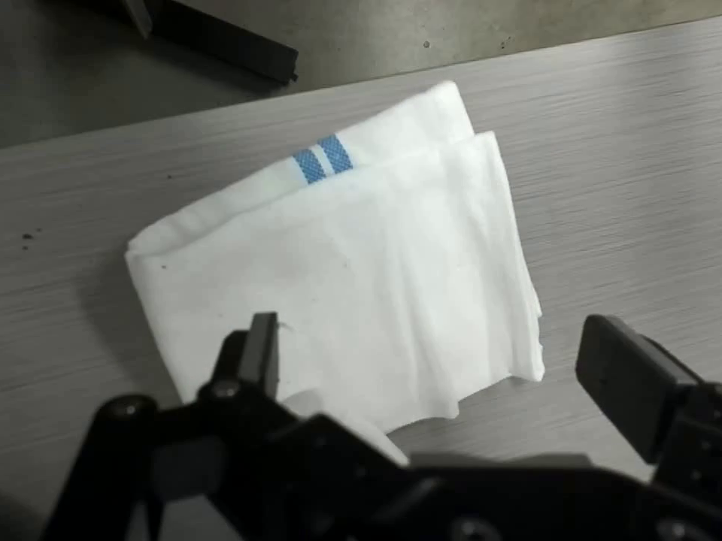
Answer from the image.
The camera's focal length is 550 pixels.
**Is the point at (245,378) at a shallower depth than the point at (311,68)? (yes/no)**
Yes.

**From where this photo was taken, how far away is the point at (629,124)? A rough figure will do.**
~320mm.

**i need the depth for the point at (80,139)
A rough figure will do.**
~253mm.

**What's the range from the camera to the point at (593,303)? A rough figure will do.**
~332mm.

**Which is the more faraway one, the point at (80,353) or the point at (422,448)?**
The point at (422,448).

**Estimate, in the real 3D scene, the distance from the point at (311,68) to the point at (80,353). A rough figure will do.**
~968mm.

